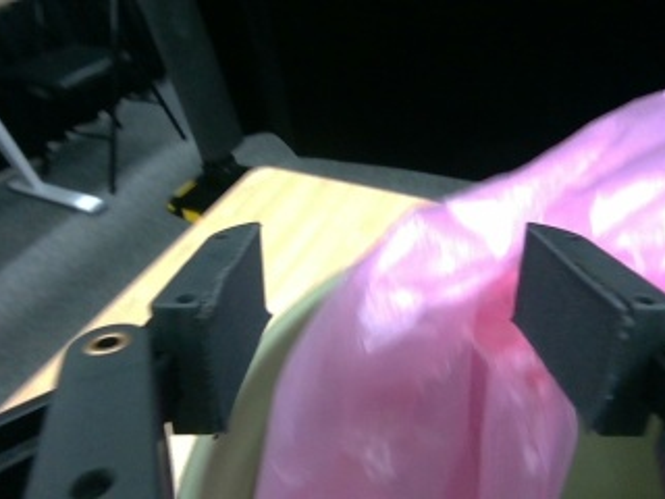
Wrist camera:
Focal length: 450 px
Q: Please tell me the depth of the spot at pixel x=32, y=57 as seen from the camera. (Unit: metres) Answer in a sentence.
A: I'd estimate 1.90 meters.
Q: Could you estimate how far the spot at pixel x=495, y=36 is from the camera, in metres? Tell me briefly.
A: About 1.05 meters.
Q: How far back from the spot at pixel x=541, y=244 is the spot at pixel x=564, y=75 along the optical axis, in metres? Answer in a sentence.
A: My estimate is 0.95 meters.
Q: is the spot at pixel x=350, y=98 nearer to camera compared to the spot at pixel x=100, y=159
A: yes
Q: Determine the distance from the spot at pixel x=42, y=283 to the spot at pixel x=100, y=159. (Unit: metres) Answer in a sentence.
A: I'd say 0.72 meters.
